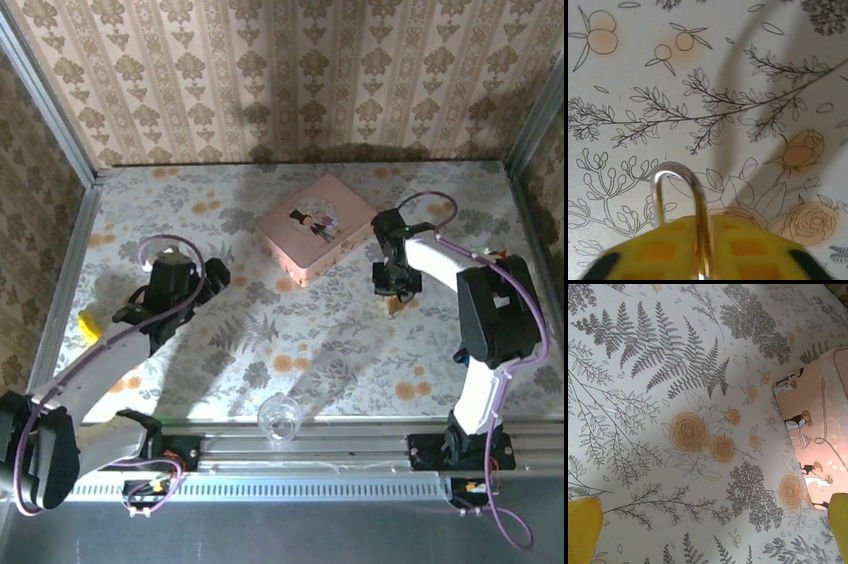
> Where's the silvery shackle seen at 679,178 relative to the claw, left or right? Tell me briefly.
Left, no doubt.
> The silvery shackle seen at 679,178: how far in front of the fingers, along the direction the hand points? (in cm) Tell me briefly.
1.6 cm along the approach axis.
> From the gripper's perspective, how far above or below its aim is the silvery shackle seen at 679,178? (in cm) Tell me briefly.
Roughly 1.3 cm up.
